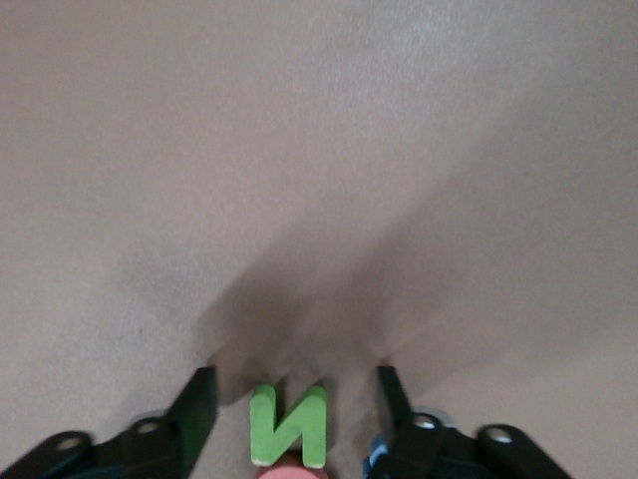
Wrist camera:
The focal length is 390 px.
Let me know the depth of pixel (x=536, y=351). (in mm) Leave out the unit.
148
How far off is pixel (x=195, y=76) from whoever took this picture, in mm? Leave out the unit.
138
What distance separates pixel (x=450, y=382) from the camera, in mm? Leave out the unit.
151
Looking at this photo, what's the depth of pixel (x=278, y=73), in mm? Leave out the unit.
136
Q: distance between pixel (x=450, y=382) and pixel (x=536, y=351), in mm? Leave out the unit.
35
Depth to pixel (x=295, y=267), please. (in mm) Leave out the unit.
147
